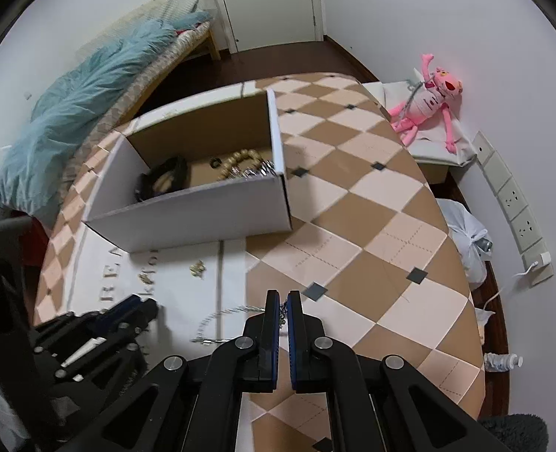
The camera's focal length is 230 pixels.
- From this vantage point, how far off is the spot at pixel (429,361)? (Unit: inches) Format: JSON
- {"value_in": 4.5}
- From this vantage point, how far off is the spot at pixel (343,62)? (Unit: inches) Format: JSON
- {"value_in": 53.3}
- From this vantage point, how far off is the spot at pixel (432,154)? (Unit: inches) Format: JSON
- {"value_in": 20.8}
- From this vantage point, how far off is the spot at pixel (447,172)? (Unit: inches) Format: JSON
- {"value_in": 24.7}
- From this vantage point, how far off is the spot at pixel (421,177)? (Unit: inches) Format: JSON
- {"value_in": 8.0}
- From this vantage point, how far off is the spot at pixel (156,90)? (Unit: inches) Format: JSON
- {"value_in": 62.3}
